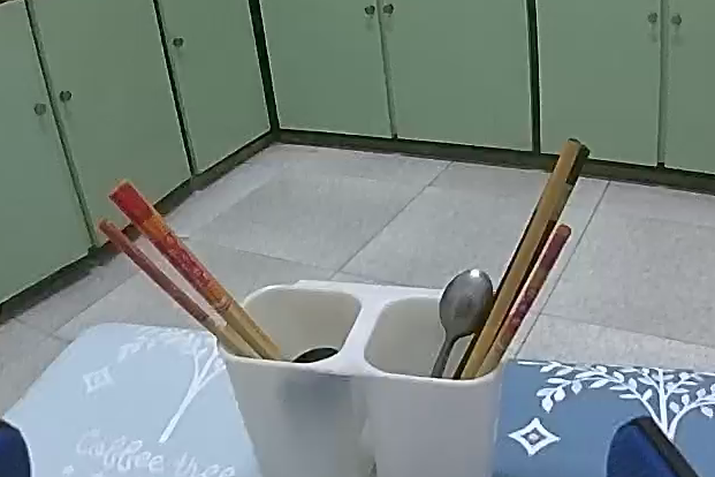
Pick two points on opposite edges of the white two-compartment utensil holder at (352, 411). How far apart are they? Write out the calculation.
True size ≈ 14.1 cm
Edge pixels: (234, 391), (496, 413)
Size in pixels = √((496 - 234)² + (413 - 391)²) = 263 px
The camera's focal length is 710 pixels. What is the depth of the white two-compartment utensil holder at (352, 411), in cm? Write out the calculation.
Distance = focal length × true size / size in pixels = 710 × 14.1 / 263 = 38.1 cm
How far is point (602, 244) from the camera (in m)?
1.591
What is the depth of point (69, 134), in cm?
170.7
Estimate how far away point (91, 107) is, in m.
1.758
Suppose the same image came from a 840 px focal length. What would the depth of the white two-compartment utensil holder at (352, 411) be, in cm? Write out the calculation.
Distance = focal length × true size / size in pixels = 840 × 14.1 / 263 = 45.0 cm
